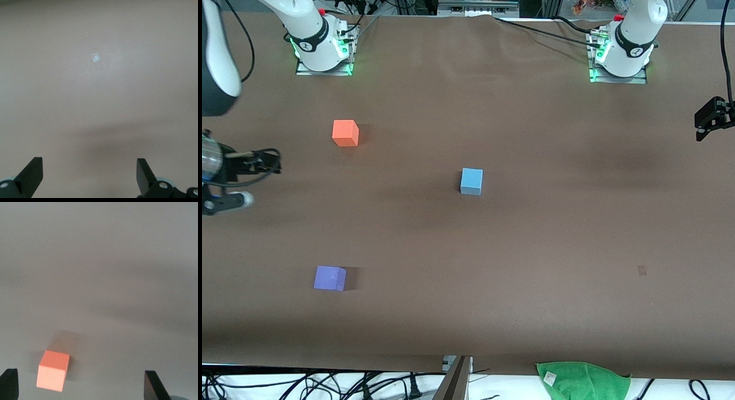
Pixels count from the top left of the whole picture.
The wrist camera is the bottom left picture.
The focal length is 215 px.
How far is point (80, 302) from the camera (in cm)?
47.4
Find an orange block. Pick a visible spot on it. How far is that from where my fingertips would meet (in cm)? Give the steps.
Where the fingertips would meet: pixel (83, 374), depth ≈ 16.4 cm
Orange block: pixel (53, 369), depth ≈ 47.5 cm
Forward = object depth - fingertip depth = 47.5 - 16.4 = 31.1 cm
Right of the fingertips ≈ -8.6 cm
Down from the fingertips ≈ 10.4 cm
Total distance = sqrt(forward^2 + right^2 + down^2) = sqrt(31.1^2 + (-8.6)^2 + 10.4^2) = 33.9 cm
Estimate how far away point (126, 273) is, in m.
0.445
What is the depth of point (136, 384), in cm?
55.4
